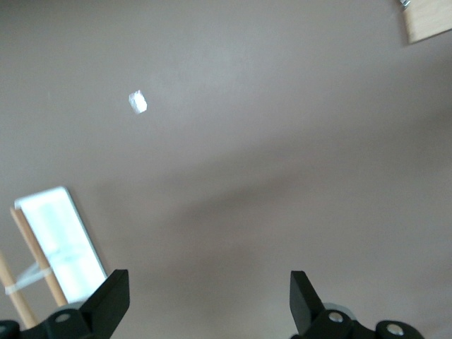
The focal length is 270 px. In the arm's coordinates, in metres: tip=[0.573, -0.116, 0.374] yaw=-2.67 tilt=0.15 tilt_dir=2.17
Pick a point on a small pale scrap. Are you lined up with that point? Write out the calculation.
Small pale scrap: at (137, 100)
Where the gripper would land: (219, 158)
Offset right in the picture ≈ -0.150 m
Offset up in the picture ≈ 0.113 m
Picture right, in the arm's axes = (cos(yaw), sin(yaw)) = (cos(-2.67), sin(-2.67)) = (-0.891, -0.454)
Picture up, in the arm's axes = (-sin(yaw), cos(yaw)) = (0.454, -0.891)
Move = offset right × picture right + offset up × picture up = -0.150 × (-0.891, -0.454) + 0.113 × (0.454, -0.891) = (0.185, -0.033) m
Goal = tip + move = (0.573, -0.116) + (0.185, -0.033) = (0.758, -0.149) m
Length of the move = √(0.185² + (-0.033)²) = 0.188 m
Lined up (within 0.02 m)? 0.188 ≥ 0.02, so no
